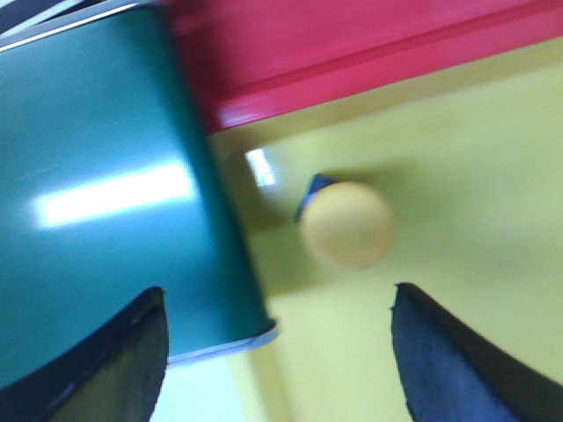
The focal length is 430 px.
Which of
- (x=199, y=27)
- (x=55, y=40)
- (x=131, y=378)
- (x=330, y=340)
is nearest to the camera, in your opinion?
(x=131, y=378)

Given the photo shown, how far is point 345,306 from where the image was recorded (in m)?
0.263

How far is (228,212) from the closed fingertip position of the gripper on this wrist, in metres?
0.082

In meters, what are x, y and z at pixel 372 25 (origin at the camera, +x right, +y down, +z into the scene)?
(0.052, -0.098, 0.244)

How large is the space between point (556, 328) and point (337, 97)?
190 millimetres

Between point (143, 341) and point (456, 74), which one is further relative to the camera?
point (456, 74)

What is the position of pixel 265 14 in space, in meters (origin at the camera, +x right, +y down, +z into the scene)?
(-0.008, -0.104, 0.244)

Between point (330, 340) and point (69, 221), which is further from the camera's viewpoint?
point (330, 340)

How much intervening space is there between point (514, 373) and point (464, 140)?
0.198 m

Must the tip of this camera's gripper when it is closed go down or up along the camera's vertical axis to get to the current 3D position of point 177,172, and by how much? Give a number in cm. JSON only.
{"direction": "up", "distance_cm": 4.4}

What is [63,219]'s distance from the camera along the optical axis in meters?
0.189

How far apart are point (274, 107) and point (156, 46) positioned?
0.213 feet

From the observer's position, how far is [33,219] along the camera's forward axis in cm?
19.0

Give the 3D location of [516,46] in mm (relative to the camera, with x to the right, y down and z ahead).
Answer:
(116, -75, 213)

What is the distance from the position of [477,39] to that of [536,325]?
16.9 centimetres

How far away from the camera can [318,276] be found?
0.262 meters

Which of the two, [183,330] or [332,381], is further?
[332,381]

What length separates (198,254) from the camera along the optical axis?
0.189 m

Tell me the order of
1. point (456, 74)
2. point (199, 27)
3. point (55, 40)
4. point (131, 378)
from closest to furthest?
1. point (131, 378)
2. point (55, 40)
3. point (456, 74)
4. point (199, 27)

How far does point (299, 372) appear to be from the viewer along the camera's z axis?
269 mm

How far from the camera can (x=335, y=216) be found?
7.05 inches

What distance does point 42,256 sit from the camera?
0.192 metres

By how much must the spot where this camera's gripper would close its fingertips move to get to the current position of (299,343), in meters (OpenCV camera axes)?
(0.010, 0.056, 0.151)

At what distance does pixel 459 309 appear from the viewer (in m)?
0.259

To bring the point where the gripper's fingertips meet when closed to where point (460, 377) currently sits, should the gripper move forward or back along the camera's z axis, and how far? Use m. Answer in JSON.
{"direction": "back", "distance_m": 0.038}

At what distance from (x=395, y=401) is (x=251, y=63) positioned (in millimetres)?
221

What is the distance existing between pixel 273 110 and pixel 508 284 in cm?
17.1
